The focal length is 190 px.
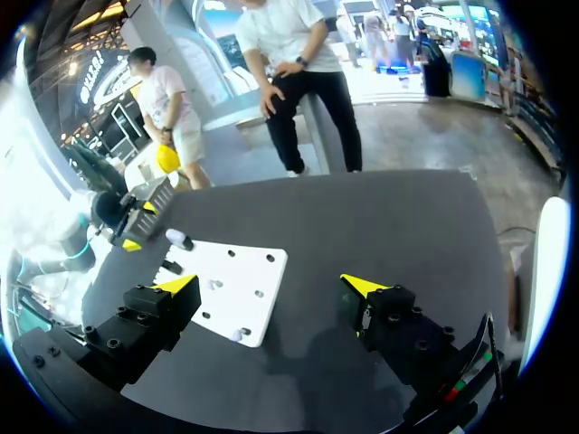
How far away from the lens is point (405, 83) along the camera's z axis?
6.196 feet

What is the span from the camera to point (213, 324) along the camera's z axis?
0.254m

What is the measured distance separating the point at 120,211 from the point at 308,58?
3.314 ft

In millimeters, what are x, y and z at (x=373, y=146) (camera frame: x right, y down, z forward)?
(833, -569, 1465)

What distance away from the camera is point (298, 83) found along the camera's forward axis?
0.770 metres

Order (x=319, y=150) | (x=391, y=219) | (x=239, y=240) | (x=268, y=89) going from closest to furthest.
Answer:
(x=391, y=219), (x=239, y=240), (x=268, y=89), (x=319, y=150)

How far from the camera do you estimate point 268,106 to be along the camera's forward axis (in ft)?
2.467

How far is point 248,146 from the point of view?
7.424ft

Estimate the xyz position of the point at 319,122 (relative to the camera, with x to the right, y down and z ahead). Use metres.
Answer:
(0.238, -0.509, 0.993)

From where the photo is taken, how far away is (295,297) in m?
0.249

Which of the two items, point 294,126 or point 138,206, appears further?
point 294,126

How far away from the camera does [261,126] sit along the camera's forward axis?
2640mm

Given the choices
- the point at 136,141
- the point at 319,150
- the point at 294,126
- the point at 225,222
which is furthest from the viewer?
the point at 136,141

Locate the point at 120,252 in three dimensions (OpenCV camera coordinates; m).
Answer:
(-0.580, 0.152, 0.519)

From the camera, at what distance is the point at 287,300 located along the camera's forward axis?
0.821ft

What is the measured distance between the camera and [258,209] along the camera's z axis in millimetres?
398

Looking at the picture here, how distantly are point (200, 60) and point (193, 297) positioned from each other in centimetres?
379.5

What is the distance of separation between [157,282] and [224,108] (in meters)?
1.442

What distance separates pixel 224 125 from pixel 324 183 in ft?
3.535

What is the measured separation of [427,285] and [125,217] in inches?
23.50

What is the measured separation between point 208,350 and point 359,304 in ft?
0.904

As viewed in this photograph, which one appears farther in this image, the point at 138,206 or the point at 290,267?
the point at 138,206

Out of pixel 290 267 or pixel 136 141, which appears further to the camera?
pixel 136 141
